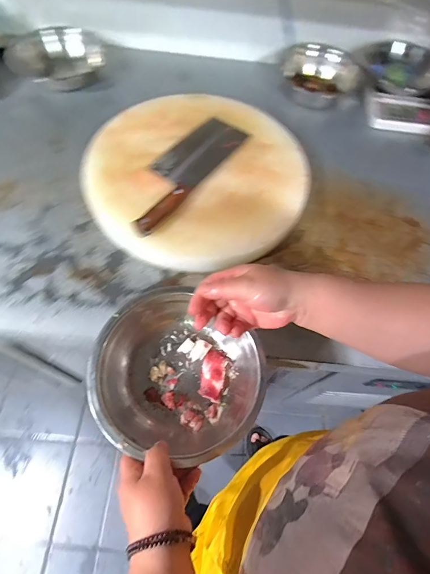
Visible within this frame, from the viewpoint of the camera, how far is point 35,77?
744mm

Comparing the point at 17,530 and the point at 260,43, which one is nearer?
the point at 260,43

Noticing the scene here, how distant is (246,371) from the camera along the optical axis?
1.494ft

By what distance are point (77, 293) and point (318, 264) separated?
434 mm

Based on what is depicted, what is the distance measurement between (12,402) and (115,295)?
38.58 inches

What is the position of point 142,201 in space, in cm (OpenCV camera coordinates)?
(-12.8, -15.0, 57.6)

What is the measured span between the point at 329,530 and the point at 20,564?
1.339 metres

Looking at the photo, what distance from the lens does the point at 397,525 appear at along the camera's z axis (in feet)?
0.566

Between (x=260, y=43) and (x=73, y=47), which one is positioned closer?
(x=73, y=47)

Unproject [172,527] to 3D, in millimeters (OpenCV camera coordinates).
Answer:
(-37, 211, 283)

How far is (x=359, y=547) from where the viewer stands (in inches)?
6.81

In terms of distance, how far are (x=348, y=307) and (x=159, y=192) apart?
39.1 centimetres

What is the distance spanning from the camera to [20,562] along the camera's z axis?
41.63 inches

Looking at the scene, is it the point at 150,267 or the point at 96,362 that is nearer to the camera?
the point at 96,362

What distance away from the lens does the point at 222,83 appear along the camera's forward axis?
846mm

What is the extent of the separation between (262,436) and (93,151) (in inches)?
40.72

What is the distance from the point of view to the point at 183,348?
1.459 feet

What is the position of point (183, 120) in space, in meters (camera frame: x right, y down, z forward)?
(-0.068, -0.356, 0.695)

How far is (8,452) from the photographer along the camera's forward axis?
1.152 metres

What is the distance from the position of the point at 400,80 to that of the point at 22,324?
93.8 cm

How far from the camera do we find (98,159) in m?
0.608

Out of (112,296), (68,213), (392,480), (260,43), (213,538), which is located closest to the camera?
(392,480)

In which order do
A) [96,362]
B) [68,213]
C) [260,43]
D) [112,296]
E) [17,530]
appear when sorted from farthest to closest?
[17,530] > [260,43] > [68,213] > [112,296] > [96,362]
